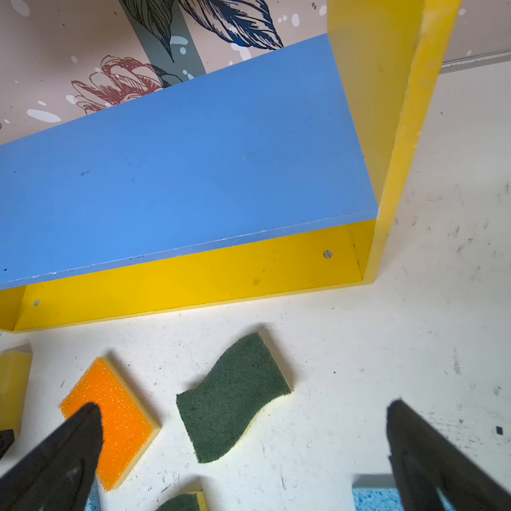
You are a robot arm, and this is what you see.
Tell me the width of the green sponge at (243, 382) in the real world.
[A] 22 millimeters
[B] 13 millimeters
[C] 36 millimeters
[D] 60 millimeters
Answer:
[D] 60 millimeters
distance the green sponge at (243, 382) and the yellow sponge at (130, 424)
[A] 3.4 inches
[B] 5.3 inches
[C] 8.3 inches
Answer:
[B] 5.3 inches
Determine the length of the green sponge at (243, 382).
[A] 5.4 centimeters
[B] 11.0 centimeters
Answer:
[B] 11.0 centimeters
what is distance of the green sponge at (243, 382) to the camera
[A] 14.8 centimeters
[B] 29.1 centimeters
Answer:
[B] 29.1 centimeters
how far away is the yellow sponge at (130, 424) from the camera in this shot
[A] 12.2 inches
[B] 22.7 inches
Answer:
[A] 12.2 inches
